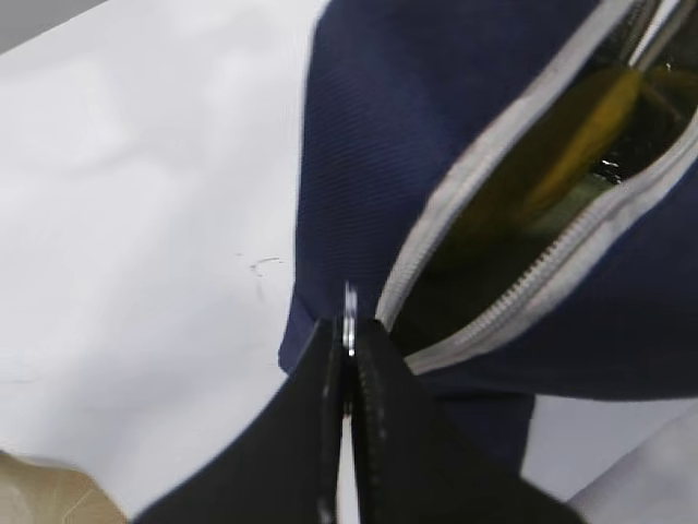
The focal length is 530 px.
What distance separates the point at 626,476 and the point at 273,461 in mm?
255

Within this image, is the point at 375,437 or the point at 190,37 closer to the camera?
the point at 375,437

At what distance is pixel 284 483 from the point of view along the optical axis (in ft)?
0.21

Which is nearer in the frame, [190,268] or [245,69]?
[190,268]

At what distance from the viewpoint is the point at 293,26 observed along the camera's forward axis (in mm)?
591

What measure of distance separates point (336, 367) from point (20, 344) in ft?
1.07

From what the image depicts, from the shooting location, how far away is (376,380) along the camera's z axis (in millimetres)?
90

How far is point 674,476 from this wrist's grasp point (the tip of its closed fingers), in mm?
225

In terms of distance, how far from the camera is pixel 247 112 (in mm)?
490

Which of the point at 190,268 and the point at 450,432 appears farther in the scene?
the point at 190,268

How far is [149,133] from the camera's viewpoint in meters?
0.48

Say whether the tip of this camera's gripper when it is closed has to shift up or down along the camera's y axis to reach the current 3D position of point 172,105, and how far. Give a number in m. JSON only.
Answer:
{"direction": "up", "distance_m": 0.154}

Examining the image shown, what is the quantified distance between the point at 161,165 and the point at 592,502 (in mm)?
377

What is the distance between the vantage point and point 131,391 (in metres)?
0.31

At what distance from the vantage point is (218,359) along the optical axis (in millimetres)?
317

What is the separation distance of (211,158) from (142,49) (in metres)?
0.23

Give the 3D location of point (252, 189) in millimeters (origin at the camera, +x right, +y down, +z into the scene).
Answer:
(-76, -40, 413)

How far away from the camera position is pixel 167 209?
1.326 feet

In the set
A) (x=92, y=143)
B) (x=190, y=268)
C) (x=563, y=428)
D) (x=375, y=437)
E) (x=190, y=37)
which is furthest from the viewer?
(x=190, y=37)

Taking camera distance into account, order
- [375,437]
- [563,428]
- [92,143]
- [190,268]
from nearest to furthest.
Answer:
[375,437] < [563,428] < [190,268] < [92,143]

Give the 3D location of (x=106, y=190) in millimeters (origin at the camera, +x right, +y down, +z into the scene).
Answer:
(-194, -41, 426)

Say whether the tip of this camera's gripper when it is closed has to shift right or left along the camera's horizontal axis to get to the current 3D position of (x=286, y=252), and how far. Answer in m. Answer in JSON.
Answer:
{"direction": "left", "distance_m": 0.043}

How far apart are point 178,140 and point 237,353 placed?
22.9 cm

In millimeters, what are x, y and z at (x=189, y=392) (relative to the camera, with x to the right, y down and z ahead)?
(-92, 86, 307)

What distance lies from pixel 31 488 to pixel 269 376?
14.0 cm

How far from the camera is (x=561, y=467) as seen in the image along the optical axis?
270mm

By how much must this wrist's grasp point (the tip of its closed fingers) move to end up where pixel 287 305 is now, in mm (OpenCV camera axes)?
(-39, 14, 215)
